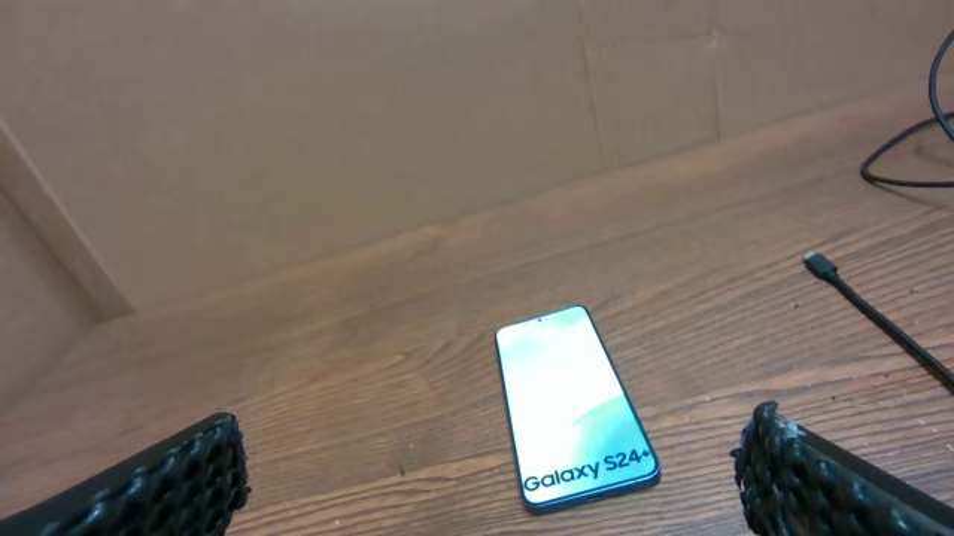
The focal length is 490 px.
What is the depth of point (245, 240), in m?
0.63
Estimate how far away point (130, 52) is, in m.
0.52
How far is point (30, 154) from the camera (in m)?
0.56
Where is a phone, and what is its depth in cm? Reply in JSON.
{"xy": [588, 460], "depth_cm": 26.5}
